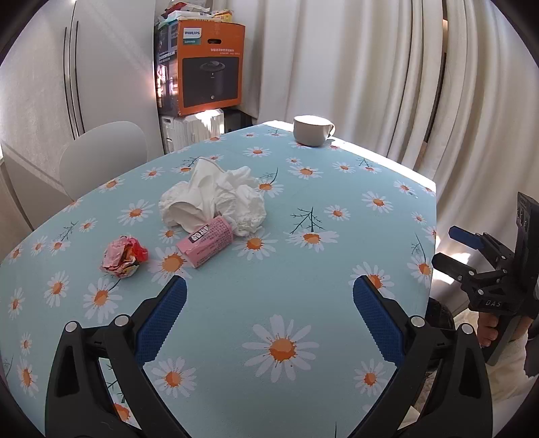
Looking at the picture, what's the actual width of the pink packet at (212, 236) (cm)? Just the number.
3.4
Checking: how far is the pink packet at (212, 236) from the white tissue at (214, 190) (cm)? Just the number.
5.8
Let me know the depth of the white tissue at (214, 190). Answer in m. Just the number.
0.246
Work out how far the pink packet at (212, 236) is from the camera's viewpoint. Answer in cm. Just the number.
22.3
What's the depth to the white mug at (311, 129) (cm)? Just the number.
48.7
